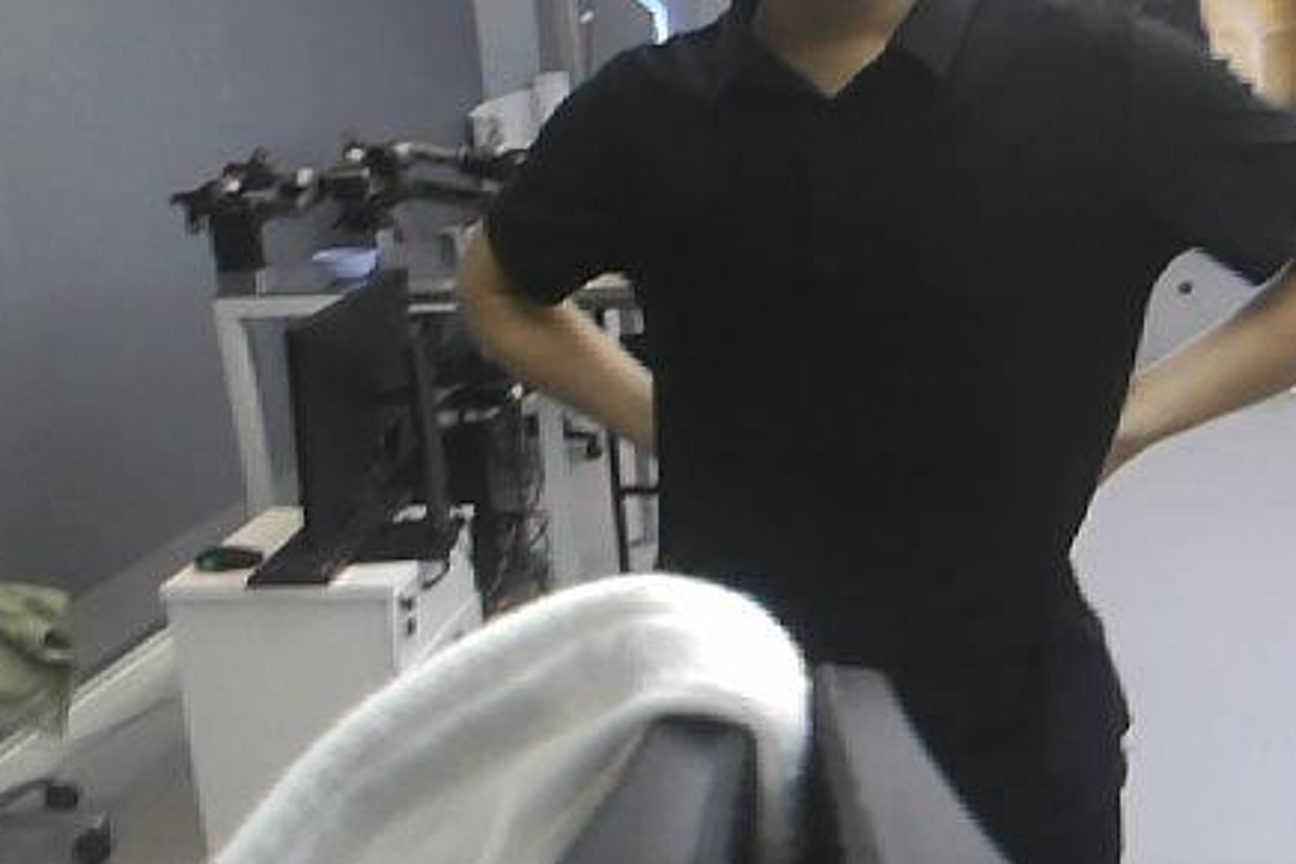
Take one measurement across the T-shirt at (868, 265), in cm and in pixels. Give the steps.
Actual size ≈ 44.4 cm
Edges: (590, 80), (1114, 428)
Size in the image = √((1114 − 590)² + (428 − 80)²) = 629 px
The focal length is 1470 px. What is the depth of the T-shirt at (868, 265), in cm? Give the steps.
Depth = focal length × actual size / size in the image = 1470 × 44.4 / 629 = 103.8 cm
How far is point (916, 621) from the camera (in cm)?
104.2
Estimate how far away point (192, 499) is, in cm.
391.5
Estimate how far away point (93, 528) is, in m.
3.542
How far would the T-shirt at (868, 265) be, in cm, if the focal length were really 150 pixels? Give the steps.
Depth = focal length × actual size / size in the image = 150 × 44.4 / 629 = 10.6 cm
